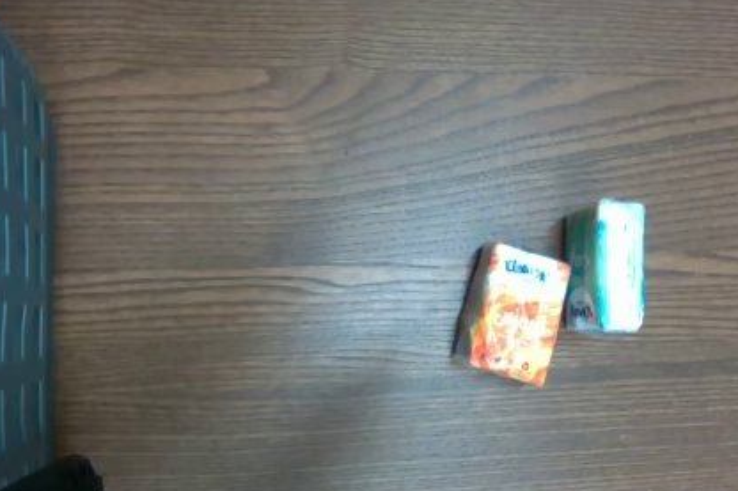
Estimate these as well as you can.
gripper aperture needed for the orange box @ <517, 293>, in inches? 2.2 inches
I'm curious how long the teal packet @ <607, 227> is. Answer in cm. 7.4 centimetres
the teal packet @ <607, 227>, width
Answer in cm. 4.1 centimetres
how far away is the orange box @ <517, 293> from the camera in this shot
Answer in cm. 33.6 centimetres
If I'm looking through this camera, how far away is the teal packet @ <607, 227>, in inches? 12.7 inches
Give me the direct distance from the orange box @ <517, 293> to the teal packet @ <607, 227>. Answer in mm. 62 millimetres
